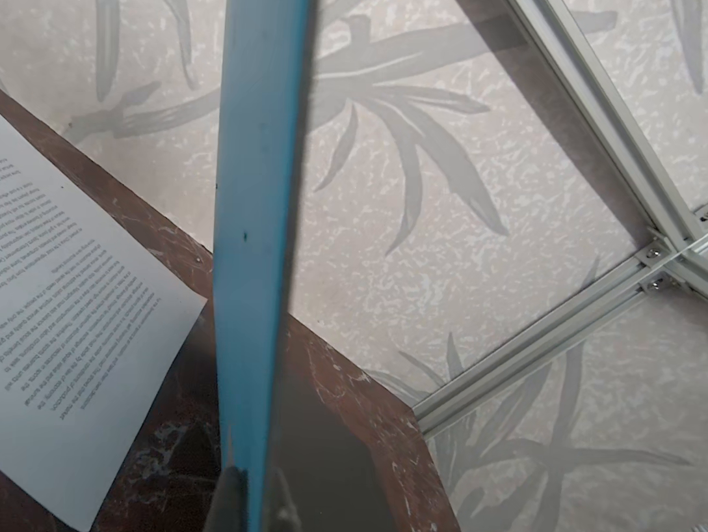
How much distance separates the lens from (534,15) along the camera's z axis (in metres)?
0.437

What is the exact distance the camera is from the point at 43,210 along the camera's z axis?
0.290 metres

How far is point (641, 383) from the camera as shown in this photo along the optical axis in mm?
607

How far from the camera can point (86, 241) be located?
30.9cm

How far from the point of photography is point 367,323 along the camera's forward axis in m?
0.628

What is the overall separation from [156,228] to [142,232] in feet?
0.082

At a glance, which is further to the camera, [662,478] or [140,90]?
[662,478]

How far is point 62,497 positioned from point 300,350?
323 mm

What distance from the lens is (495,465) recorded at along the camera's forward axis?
645 mm

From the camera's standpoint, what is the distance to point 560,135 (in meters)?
0.552

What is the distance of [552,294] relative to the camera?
67.4cm

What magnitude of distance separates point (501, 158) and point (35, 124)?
1.627ft

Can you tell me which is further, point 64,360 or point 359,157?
point 359,157

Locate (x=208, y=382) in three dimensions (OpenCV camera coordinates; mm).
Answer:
(-115, 86, 334)

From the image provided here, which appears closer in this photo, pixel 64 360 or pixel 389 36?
pixel 64 360

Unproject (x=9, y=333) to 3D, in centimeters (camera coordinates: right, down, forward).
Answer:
(-19.5, 3.7, 21.4)

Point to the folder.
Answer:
(259, 146)

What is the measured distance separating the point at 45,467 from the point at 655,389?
0.621m
